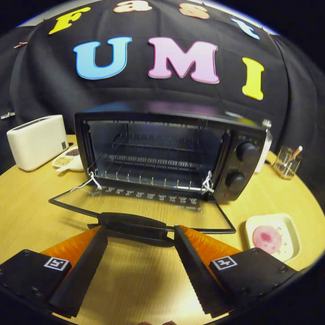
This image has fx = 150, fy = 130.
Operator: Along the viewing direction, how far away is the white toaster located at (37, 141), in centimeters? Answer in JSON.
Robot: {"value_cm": 32.8}
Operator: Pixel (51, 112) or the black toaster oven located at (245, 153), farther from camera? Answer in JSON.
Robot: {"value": "pixel (51, 112)"}
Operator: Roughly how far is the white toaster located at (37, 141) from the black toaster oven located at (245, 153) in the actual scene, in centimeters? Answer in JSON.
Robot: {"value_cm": 53.1}
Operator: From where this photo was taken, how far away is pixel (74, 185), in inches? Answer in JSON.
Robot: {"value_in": 12.5}
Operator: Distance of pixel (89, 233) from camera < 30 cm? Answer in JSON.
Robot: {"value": true}
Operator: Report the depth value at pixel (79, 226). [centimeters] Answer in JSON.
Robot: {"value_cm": 21.2}
